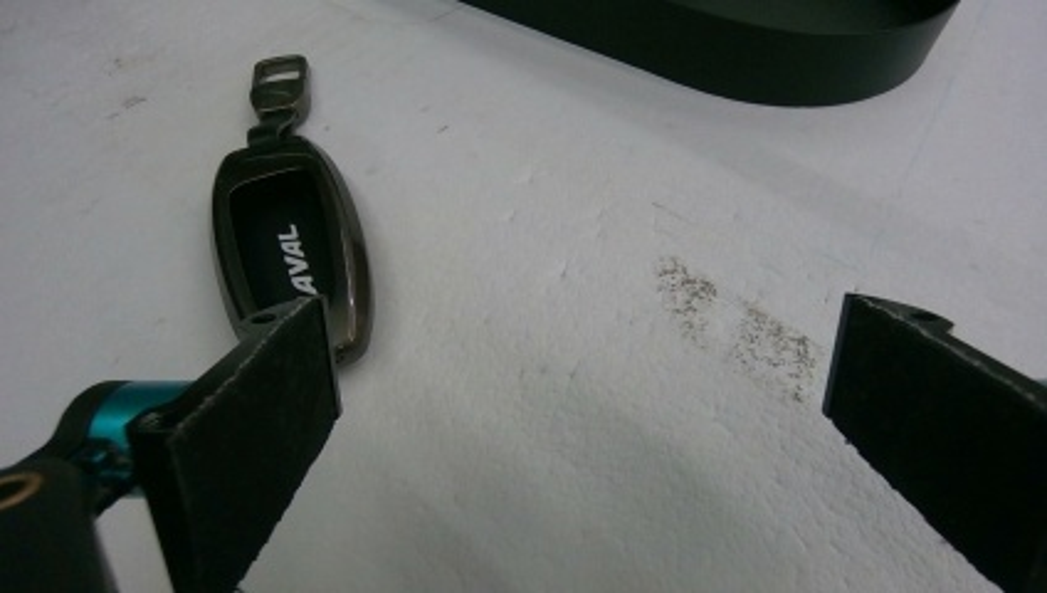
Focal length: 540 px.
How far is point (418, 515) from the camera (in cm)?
12.2
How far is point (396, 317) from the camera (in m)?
0.15
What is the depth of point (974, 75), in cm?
22.1
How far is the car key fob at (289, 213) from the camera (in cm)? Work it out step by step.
Physical span ≈ 3.9 cm
Edges: (212, 226), (351, 203)
Span in pixels = sqrt((351 - 212)^2 + (226 - 203)^2) = 141 px
Depth = focal length * physical span / span in pixels = 540 * 3.9 / 141 = 14.9 cm
